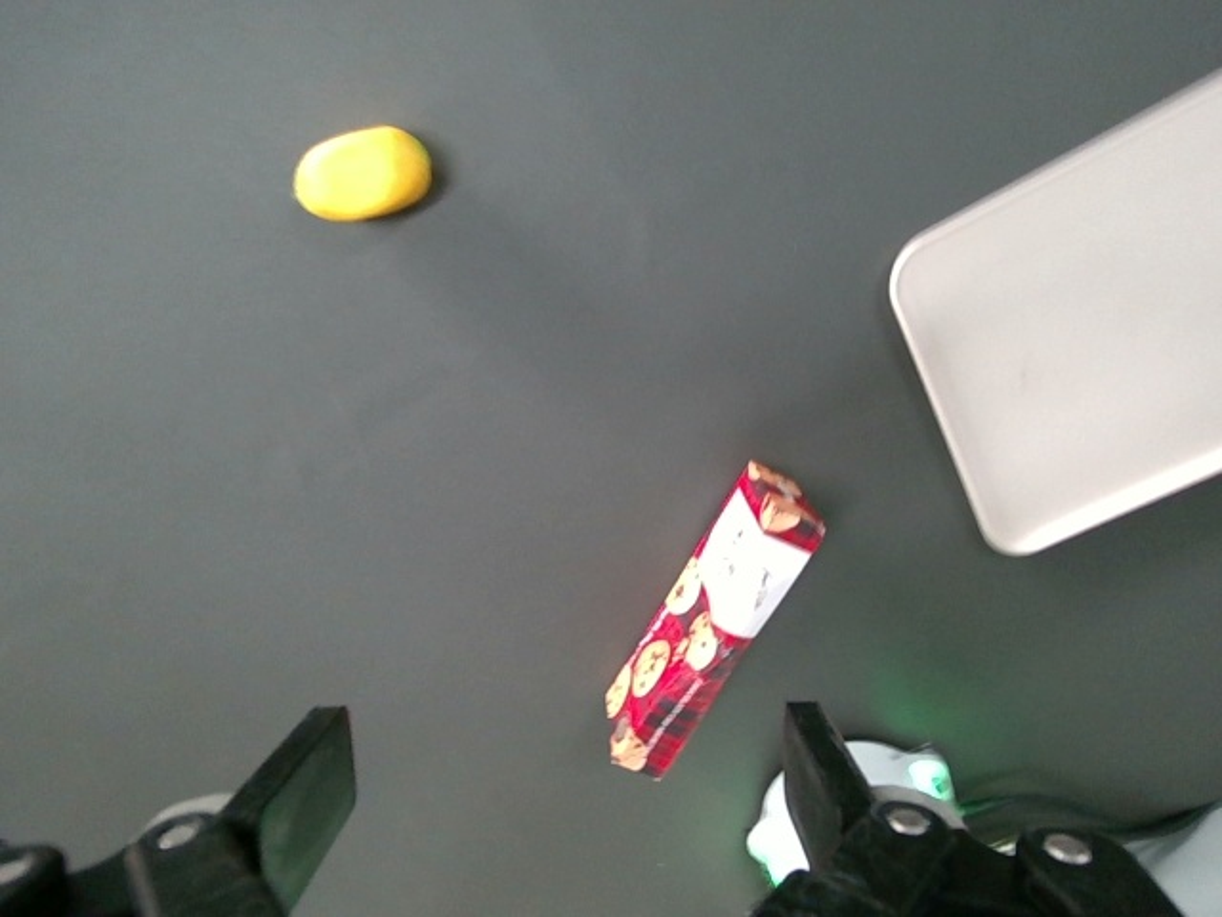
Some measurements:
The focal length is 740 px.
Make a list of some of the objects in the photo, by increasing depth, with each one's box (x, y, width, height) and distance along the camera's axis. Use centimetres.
1. yellow lemon: [294, 126, 138, 96]; 44.3 cm
2. red cookie box: [605, 460, 220, 319]; 48.8 cm
3. white tray: [890, 71, 332, 483]; 52.5 cm

